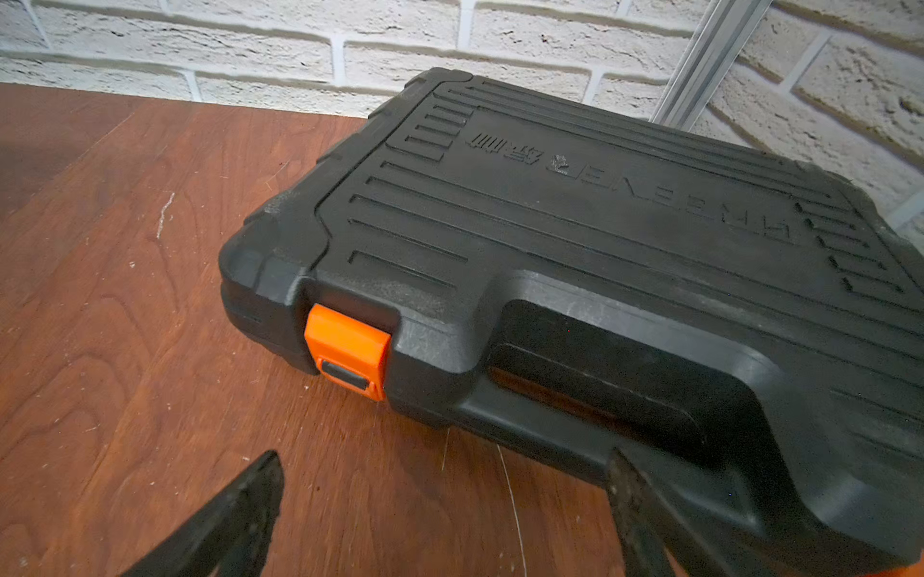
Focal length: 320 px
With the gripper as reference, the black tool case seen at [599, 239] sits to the right.
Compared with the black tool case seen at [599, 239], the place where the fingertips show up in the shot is lower.
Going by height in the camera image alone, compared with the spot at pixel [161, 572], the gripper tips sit higher.
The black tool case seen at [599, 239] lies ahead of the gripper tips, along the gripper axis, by 9 cm.
